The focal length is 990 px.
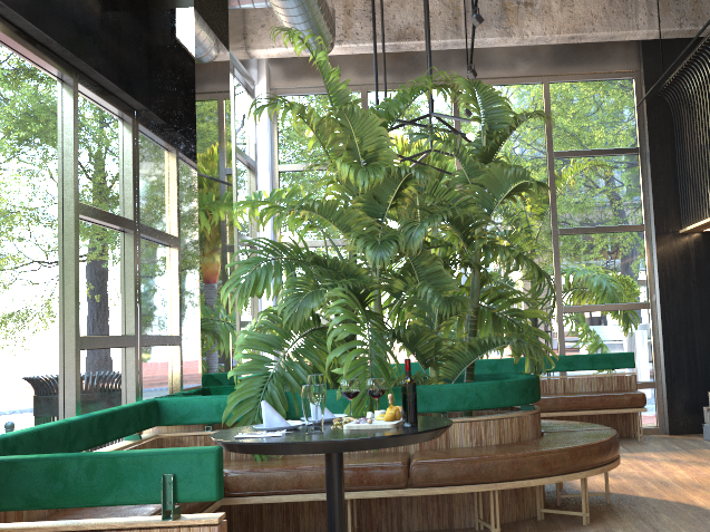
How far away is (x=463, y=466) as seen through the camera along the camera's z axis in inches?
213

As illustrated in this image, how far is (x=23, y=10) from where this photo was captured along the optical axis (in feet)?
14.7

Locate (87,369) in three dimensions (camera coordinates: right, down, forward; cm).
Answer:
(-143, 55, 551)

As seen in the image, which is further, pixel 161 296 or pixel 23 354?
pixel 161 296

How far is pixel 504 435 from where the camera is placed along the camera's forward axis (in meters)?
5.99

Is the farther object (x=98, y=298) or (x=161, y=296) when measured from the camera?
(x=161, y=296)

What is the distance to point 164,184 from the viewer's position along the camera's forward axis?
6.27 meters

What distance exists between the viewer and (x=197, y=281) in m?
6.21

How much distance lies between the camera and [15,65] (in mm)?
4719

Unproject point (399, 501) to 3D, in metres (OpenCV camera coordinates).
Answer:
(0.27, 1.38, 5.90)

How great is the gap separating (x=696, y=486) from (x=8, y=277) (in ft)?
15.5

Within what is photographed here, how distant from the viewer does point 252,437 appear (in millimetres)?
4339

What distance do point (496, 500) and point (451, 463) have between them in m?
0.35

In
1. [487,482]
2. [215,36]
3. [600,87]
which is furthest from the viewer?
[600,87]

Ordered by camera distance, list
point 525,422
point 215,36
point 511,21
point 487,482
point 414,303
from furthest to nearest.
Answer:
point 511,21
point 215,36
point 414,303
point 525,422
point 487,482

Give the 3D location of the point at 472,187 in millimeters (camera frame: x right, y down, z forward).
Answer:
(793, -529, 6647)

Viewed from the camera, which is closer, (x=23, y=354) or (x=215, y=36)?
(x=23, y=354)

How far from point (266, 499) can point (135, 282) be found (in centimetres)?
161

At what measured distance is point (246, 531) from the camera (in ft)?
19.6

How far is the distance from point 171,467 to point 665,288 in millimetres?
7681

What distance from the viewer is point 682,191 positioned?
385 inches

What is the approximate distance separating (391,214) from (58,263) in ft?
18.3

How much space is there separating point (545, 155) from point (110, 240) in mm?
5620
